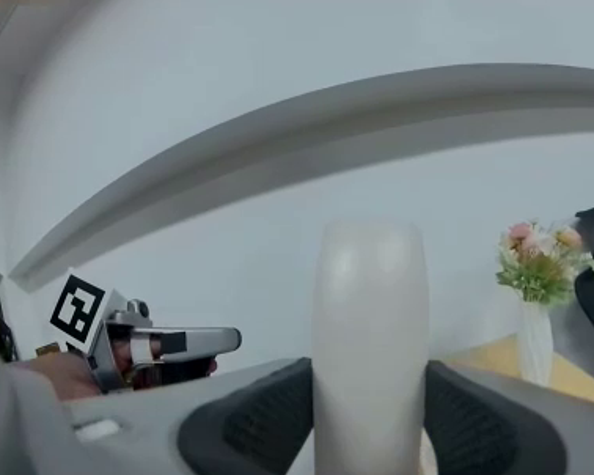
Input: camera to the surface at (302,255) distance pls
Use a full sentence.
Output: The surface at (302,255) lies at roughly 27.2 inches from the camera.
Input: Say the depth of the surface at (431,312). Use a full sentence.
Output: The estimated depth of the surface at (431,312) from the camera is 22.4 inches.
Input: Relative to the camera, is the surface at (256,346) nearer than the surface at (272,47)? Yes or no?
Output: No
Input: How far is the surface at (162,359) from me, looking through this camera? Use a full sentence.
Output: By my estimate, the surface at (162,359) is 8.1 inches from the camera.
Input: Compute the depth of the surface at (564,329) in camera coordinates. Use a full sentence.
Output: In this image, the depth of the surface at (564,329) is roughly 16.2 inches.
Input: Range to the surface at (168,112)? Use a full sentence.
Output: The depth of the surface at (168,112) is 26.0 inches.
